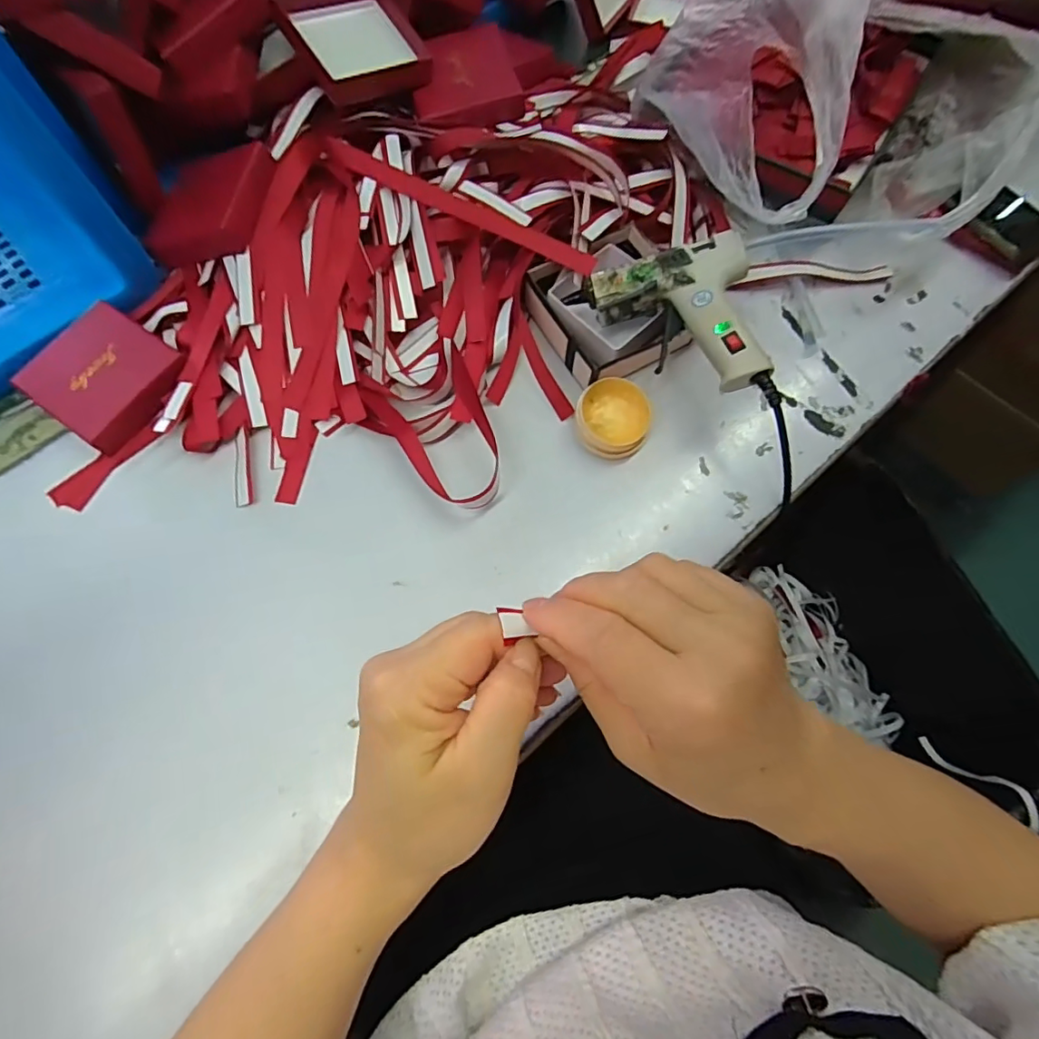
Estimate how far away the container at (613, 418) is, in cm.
39.8
